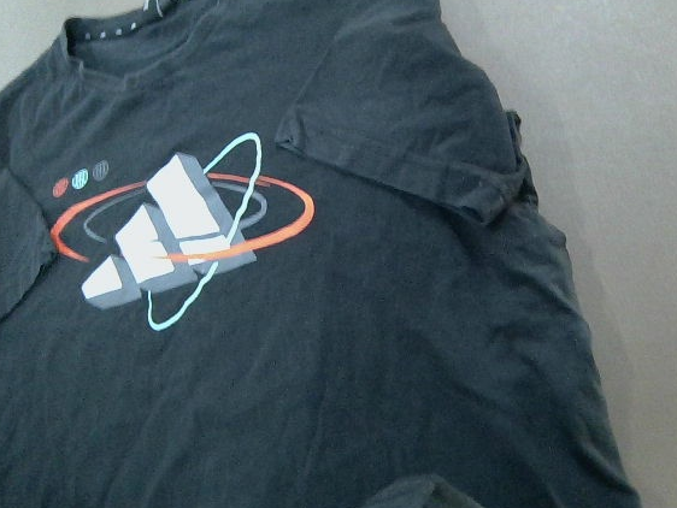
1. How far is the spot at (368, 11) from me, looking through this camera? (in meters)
~0.42 m
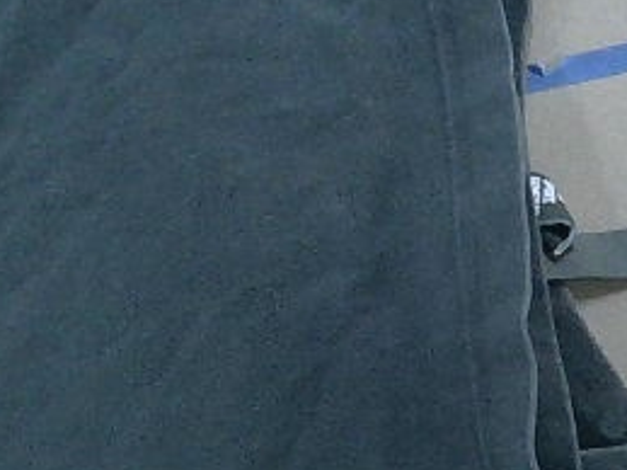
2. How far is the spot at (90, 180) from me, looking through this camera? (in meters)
~0.37 m
